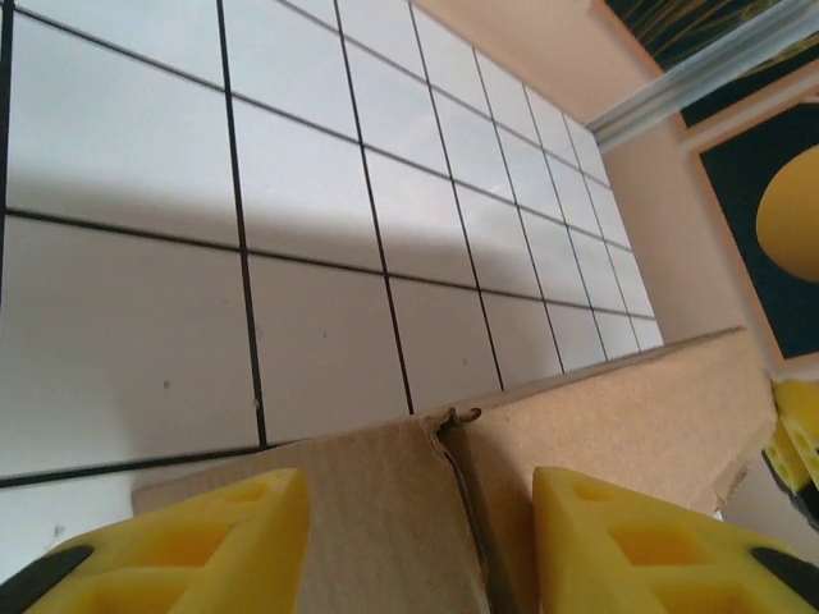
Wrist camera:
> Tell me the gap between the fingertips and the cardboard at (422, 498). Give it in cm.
0.5
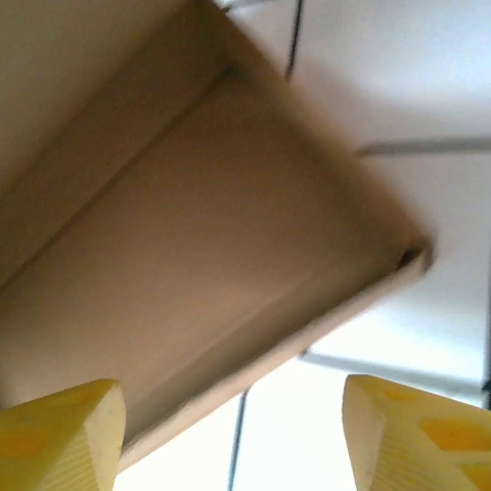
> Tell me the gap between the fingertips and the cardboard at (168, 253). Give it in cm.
14.3
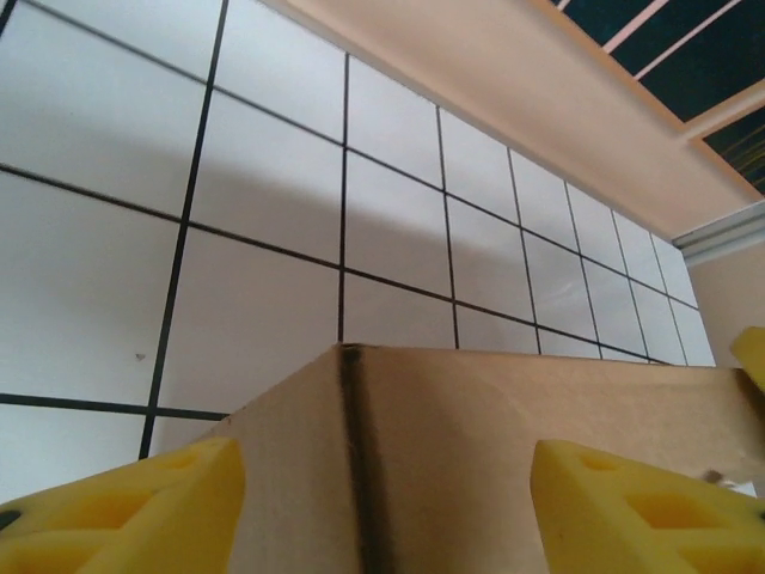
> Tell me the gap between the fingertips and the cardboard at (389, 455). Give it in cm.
0.4
